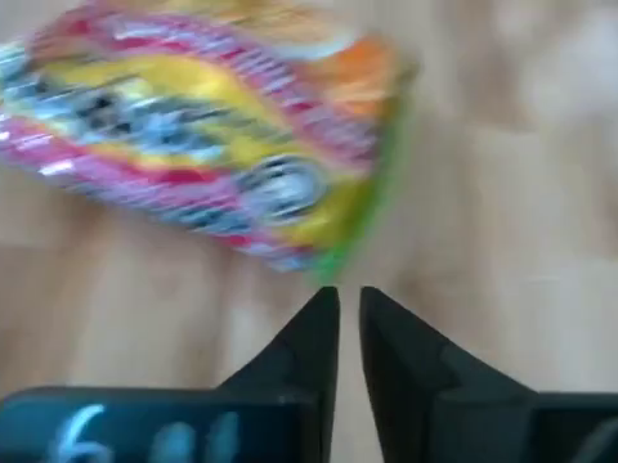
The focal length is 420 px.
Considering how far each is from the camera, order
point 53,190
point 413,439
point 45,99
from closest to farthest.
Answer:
point 413,439 < point 45,99 < point 53,190

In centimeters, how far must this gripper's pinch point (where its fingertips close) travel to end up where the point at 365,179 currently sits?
3.8

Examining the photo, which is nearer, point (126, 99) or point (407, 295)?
point (126, 99)

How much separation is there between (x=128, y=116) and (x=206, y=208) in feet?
0.115

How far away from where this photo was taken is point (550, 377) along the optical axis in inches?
5.68

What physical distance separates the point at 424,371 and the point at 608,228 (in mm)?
167

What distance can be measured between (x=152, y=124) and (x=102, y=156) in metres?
0.017

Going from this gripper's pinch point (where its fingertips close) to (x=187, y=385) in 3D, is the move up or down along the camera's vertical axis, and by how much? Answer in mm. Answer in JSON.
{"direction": "down", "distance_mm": 25}

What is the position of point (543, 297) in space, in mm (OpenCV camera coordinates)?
(91, 26, 158)

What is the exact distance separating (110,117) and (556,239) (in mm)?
173

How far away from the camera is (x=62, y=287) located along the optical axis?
0.415ft

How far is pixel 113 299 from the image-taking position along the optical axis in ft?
0.420

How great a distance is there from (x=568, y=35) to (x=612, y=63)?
3.0 centimetres

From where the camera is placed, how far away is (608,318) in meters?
0.160

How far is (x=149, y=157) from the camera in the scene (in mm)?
120

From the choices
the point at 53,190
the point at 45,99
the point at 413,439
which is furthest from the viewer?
the point at 53,190

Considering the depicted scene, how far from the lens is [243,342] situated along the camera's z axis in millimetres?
130

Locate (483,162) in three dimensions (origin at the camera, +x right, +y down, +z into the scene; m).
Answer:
(0.078, -0.031, 0.184)

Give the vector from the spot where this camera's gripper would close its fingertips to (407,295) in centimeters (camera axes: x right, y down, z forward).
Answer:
(2.3, 0.3, 3.9)

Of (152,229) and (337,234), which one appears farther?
(152,229)

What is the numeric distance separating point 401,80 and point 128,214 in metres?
0.106

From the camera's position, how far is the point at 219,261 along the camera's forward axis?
0.140 metres

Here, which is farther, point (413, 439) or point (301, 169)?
point (301, 169)

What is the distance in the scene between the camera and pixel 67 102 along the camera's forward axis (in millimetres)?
119

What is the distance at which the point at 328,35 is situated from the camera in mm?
147

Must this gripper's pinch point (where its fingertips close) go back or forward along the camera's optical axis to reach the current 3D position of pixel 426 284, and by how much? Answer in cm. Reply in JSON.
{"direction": "forward", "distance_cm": 4.2}

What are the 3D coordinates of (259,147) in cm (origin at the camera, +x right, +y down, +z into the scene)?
(-1.4, -2.4, 12.0)
